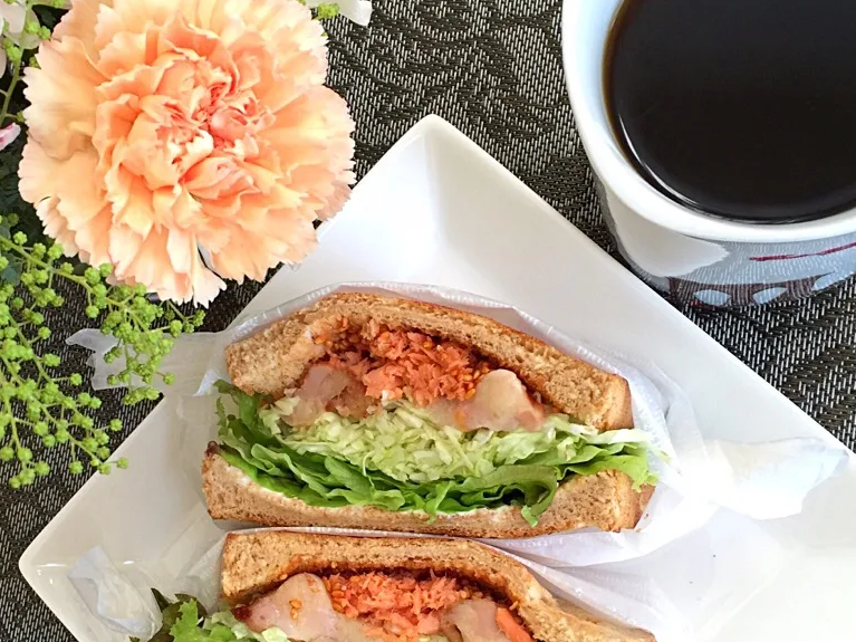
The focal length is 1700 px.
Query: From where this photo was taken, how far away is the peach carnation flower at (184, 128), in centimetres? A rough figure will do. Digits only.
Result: 33
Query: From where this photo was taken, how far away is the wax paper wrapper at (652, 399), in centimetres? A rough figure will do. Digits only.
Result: 44
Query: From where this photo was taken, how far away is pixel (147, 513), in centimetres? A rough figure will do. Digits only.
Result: 48
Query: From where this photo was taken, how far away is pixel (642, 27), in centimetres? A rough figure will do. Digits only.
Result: 39
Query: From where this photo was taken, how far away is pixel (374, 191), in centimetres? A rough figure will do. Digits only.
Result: 46
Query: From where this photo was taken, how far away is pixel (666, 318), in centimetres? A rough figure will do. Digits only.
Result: 44
